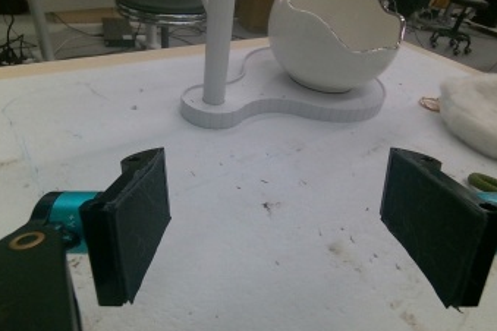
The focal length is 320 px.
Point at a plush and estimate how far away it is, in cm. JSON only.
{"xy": [486, 100], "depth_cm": 35.3}
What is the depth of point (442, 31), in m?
3.15
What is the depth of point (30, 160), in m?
0.21
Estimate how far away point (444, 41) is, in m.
3.22
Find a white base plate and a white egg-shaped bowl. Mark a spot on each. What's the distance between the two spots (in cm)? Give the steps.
White base plate: at (264, 93), depth ≈ 31.6 cm
White egg-shaped bowl: at (321, 62), depth ≈ 29.4 cm
Offset across the image ≈ 5.7 cm
Depth offset = 31.6 − 29.4 = 2.2 cm
Total distance = √(offset across the image² + depth offset²) = √(5.7² + 2.2²) = 6.1 cm
